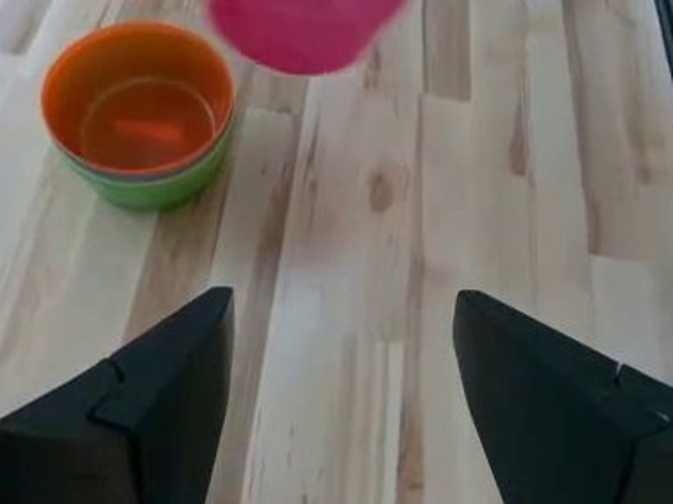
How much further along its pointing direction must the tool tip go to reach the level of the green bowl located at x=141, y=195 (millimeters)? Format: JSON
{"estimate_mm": 257}
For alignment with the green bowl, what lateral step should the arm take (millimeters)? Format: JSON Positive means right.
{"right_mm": -114}
